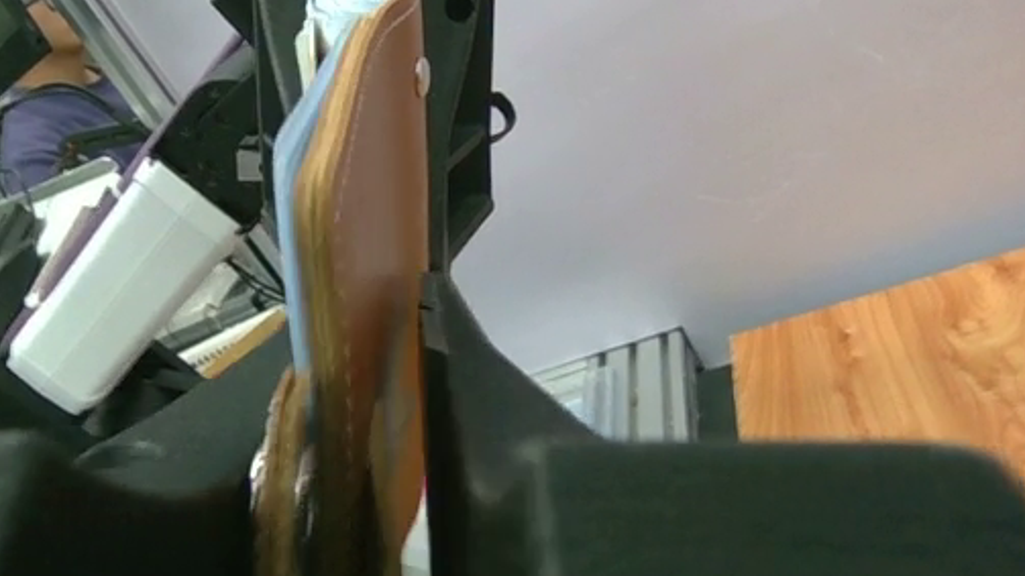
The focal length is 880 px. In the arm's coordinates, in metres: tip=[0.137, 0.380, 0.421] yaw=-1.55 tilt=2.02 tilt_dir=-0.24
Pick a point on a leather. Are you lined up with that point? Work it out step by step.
Leather: at (357, 530)
Going straight down, the gripper lands: below the image
Offset right in the image ≈ -0.002 m
Offset up in the image ≈ -0.055 m, ignoring height (the point only appears above the landing spot because of the viewpoint)
Image right, in the arm's axes = (cos(yaw), sin(yaw)) = (cos(-1.55), sin(-1.55)) = (0.021, -1.000)
Image up, in the arm's axes = (-sin(yaw), cos(yaw)) = (1.000, 0.021)
Move = offset right · image right + offset up · image up = -0.002 · (0.021, -1.000) + (-0.055) · (1.000, 0.021) = (-0.055, 0.001) m
New position = tip + move = (0.137, 0.380) + (-0.055, 0.001) = (0.082, 0.381) m
Length of the move = √((-0.055)² + 0.001²) = 0.055 m
Lined up (within 0.02 m)? 0.055 ≥ 0.02, so no
